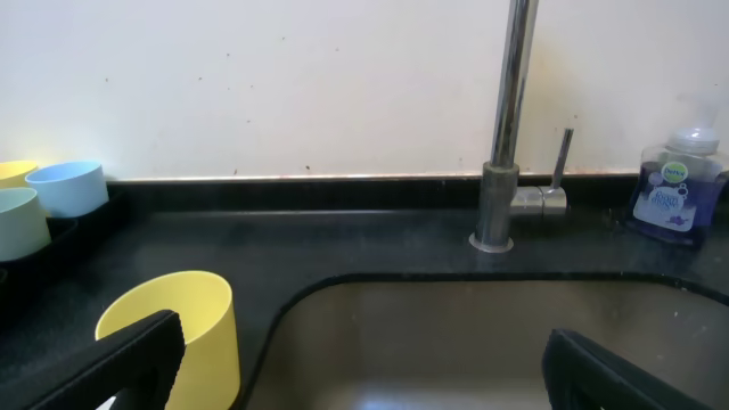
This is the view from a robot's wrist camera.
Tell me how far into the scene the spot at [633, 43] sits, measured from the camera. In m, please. 0.428m.
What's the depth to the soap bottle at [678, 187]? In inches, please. 15.9in.
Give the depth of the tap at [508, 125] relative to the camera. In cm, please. 37.5cm.
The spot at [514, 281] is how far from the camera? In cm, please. 38.0cm.
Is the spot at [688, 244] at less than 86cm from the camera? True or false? True.
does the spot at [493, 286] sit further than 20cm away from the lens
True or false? True.
